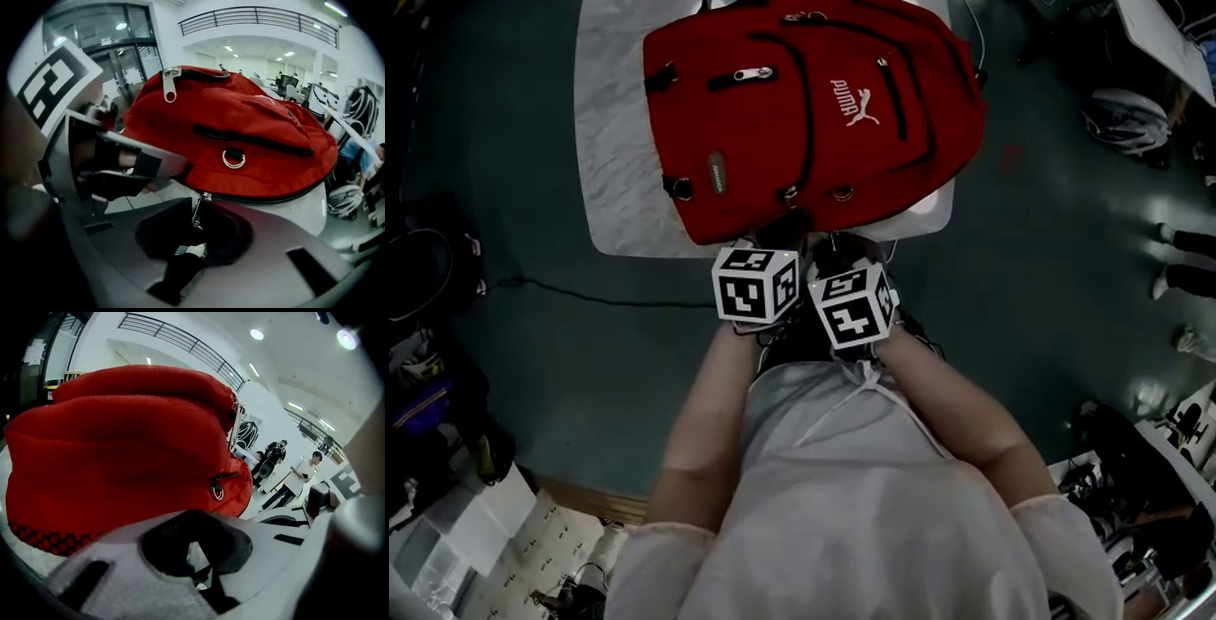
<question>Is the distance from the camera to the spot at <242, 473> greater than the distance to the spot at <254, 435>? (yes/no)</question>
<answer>no</answer>
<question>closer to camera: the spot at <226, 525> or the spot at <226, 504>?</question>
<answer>spot at <226, 525></answer>
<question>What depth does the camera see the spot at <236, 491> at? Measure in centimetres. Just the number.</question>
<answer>18.6</answer>
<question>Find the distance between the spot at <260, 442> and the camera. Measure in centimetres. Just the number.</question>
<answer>277.4</answer>
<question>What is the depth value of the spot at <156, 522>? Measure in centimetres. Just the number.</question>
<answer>7.5</answer>
